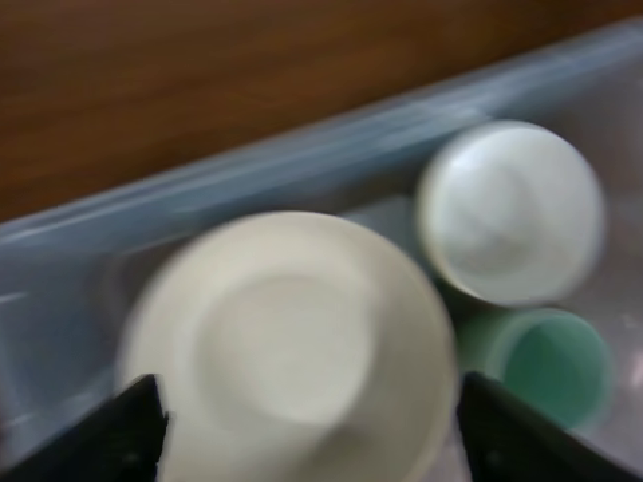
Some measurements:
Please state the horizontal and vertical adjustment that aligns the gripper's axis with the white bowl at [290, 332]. left: 1.9 cm and down: 12.6 cm
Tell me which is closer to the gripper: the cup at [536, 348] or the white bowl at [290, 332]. the white bowl
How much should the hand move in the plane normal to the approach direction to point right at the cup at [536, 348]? right: 15.5 cm and down: 12.9 cm
